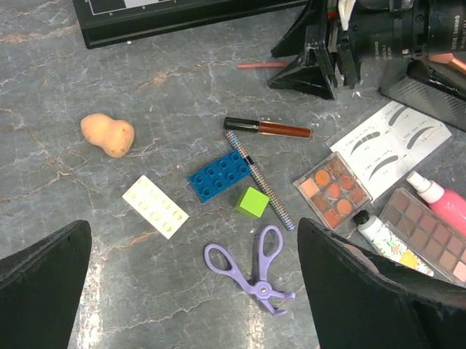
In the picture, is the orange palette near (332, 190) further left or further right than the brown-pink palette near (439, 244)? left
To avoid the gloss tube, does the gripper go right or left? left
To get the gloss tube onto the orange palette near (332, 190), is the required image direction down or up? down
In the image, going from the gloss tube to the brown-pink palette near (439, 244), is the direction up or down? down
